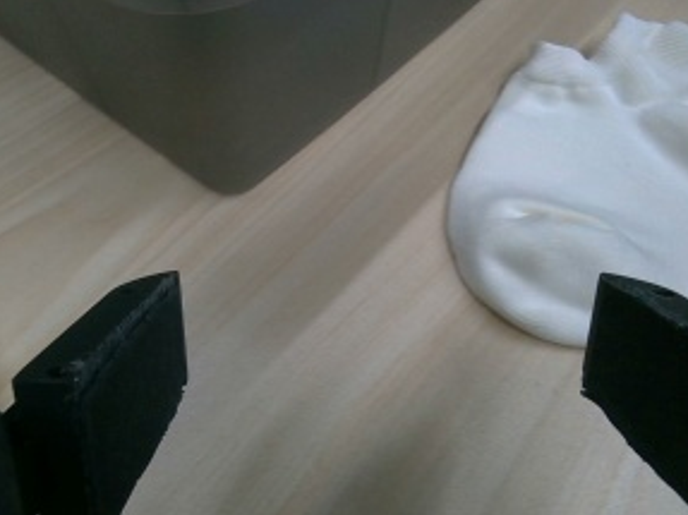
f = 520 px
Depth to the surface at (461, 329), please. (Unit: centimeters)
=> 15.1 centimeters
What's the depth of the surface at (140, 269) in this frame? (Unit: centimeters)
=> 15.4 centimeters
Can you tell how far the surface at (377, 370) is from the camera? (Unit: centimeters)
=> 14.3 centimeters
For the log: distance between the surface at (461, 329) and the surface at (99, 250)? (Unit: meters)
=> 0.111 meters
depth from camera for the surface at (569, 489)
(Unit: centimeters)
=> 13.0 centimeters
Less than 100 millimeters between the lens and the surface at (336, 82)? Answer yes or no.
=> No
